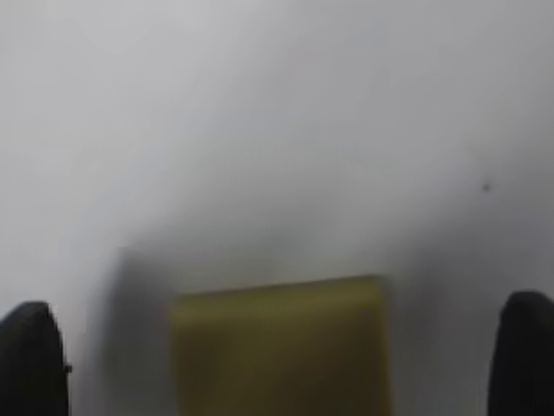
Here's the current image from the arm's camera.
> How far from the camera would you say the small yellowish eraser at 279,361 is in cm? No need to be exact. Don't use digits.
Thirteen centimetres.
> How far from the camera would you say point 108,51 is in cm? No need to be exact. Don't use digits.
Twelve centimetres.
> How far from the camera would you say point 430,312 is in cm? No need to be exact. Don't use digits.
Thirteen centimetres.
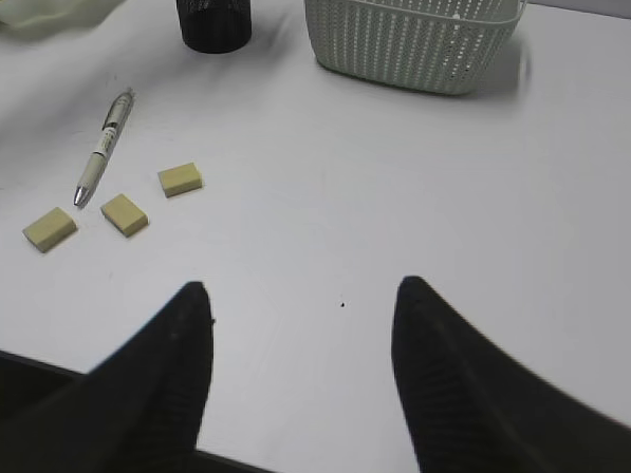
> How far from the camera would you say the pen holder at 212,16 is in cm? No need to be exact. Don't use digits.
Fifty centimetres.
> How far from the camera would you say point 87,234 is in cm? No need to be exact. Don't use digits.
Thirty-nine centimetres.
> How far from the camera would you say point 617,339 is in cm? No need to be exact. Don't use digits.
Thirty-six centimetres.
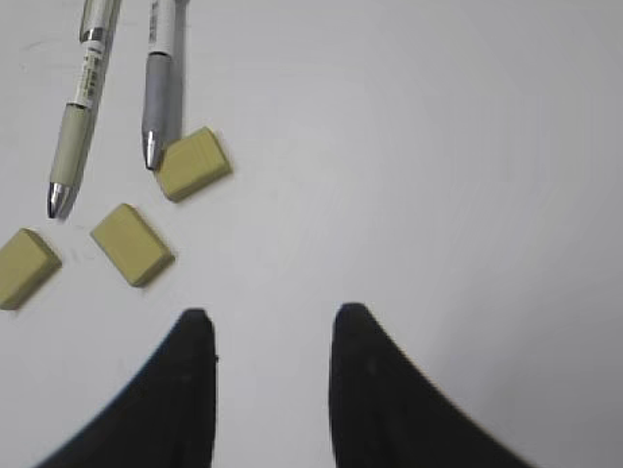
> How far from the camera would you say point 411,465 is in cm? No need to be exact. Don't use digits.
Seven centimetres.
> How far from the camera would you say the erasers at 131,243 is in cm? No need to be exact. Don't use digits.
Twenty-eight centimetres.
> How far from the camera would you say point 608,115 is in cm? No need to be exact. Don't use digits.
Twenty-seven centimetres.
